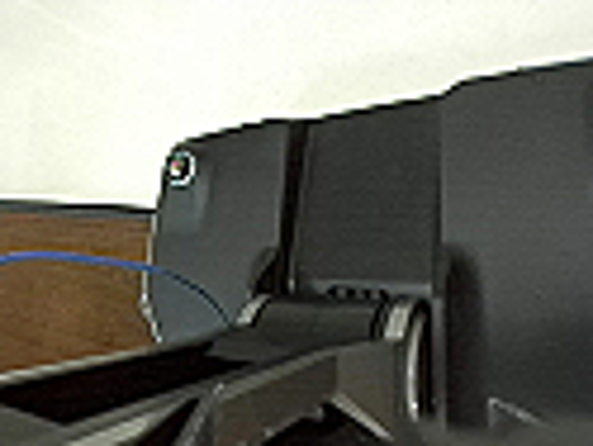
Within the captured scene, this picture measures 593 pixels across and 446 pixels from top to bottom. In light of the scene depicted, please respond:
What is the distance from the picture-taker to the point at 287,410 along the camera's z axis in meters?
0.242

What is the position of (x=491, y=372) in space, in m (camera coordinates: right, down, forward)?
(0.173, 0.133, 0.382)

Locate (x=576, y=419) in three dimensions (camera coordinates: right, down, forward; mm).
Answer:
(223, 157, 342)

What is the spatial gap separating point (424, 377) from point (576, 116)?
0.278 metres

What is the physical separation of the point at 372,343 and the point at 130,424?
209 millimetres

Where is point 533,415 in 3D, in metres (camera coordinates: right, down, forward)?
(0.199, 0.161, 0.360)

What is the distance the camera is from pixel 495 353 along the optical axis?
15.14 inches

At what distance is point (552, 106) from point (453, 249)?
16.5 cm

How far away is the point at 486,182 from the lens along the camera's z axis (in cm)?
42.3

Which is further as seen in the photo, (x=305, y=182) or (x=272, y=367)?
(x=305, y=182)

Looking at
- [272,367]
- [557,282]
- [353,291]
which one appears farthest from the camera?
[353,291]

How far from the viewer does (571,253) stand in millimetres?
382

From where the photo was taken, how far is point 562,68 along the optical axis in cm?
41.0

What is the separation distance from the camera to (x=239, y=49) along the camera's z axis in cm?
95.5

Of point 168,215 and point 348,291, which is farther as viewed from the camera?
point 168,215

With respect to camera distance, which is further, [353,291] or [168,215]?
[168,215]

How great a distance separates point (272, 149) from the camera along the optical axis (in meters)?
0.565

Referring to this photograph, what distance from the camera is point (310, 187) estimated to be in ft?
1.857

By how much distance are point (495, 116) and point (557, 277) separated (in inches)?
6.56

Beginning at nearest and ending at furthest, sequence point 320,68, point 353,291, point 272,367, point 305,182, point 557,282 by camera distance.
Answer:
point 272,367 → point 557,282 → point 353,291 → point 305,182 → point 320,68

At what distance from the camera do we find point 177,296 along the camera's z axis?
1.954 feet

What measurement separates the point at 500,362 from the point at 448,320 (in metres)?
0.055

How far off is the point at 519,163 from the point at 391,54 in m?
0.457
